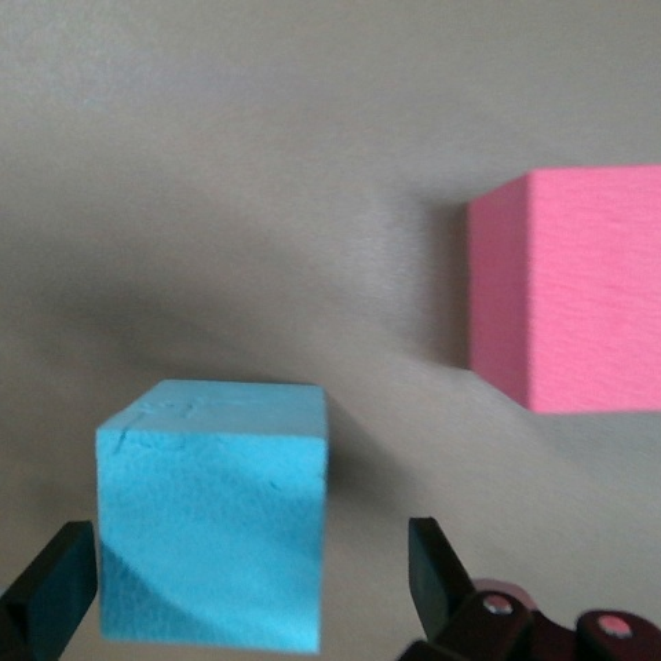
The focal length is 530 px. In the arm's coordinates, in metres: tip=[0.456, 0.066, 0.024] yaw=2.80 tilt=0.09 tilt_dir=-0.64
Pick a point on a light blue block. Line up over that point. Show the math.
Light blue block: pixel (212, 464)
Where the gripper would land: (253, 526)
Gap right in the image ≈ -0.004 m
Gap up in the image ≈ 0.032 m
Image right, in the arm's axes = (cos(yaw), sin(yaw)) = (cos(2.80), sin(2.80)) = (-0.942, 0.335)
Image up, in the arm's axes = (-sin(yaw), cos(yaw)) = (-0.335, -0.942)
Move = gap right * image right + gap up * image up = -0.004 * (-0.942, 0.335) + 0.032 * (-0.335, -0.942) = (-0.007, -0.031) m
Target = tip + move = (0.456, 0.066) + (-0.007, -0.031) = (0.449, 0.035) m
Length of the move = sqrt((-0.007)^2 + (-0.031)^2) = 0.032 m
Lined up to begin with (within 0.02 m)? 0.032 >= 0.02, so no
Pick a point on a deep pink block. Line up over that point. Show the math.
Deep pink block: pixel (598, 262)
Where the gripper would land: (253, 526)
Gap right in the image ≈ 0.088 m
Gap up in the image ≈ 0.079 m
Image right, in the arm's axes = (cos(yaw), sin(yaw)) = (cos(2.80), sin(2.80)) = (-0.942, 0.335)
Image up, in the arm's axes = (-sin(yaw), cos(yaw)) = (-0.335, -0.942)
Move = gap right * image right + gap up * image up = 0.088 * (-0.942, 0.335) + 0.079 * (-0.335, -0.942) = (-0.109, -0.045) m
Target = tip + move = (0.456, 0.066) + (-0.109, -0.045) = (0.347, 0.021) m
Length of the move = sqrt((-0.109)^2 + (-0.045)^2) = 0.118 m
Lined up to begin with (within 0.02 m)? 0.118 >= 0.02, so no
